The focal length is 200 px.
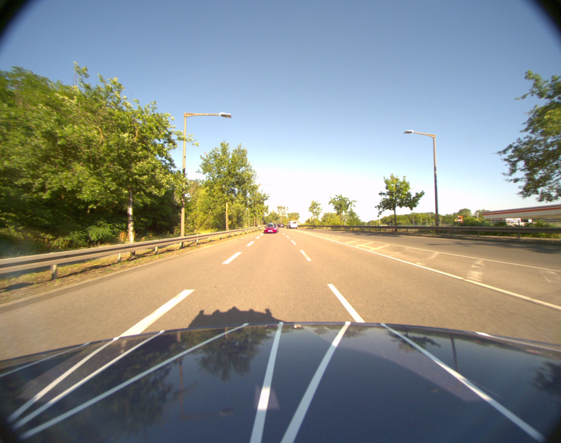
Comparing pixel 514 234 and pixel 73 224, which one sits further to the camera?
pixel 514 234

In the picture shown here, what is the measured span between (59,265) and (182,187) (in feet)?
19.5

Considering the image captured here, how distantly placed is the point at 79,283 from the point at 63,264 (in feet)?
2.17

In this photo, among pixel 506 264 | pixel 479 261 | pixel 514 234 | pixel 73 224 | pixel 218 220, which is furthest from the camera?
pixel 218 220

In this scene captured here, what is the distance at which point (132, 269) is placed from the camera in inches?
278

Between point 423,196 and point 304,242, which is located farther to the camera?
point 423,196

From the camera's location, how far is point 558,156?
9.54 meters

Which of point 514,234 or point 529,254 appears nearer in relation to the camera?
point 529,254

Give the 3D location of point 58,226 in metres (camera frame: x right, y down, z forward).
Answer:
(-12.45, 0.15, 10.98)

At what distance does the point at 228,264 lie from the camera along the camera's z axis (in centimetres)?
813

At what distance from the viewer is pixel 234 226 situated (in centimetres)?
4148

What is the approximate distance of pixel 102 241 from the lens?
1301 centimetres

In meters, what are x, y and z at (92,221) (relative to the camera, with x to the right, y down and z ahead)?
(-12.59, -0.16, 13.12)

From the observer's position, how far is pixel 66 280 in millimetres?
5754

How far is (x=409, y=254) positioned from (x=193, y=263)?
985cm

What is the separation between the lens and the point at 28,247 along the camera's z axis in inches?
353

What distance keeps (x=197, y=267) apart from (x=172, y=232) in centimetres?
1806

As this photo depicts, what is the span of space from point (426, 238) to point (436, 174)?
5359 mm

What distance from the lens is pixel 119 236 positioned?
46.1ft

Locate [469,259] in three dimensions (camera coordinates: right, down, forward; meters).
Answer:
(7.42, 1.41, 7.76)

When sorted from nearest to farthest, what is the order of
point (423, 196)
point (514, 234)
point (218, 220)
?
point (514, 234) < point (423, 196) < point (218, 220)

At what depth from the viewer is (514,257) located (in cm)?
786

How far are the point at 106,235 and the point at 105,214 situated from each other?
296cm
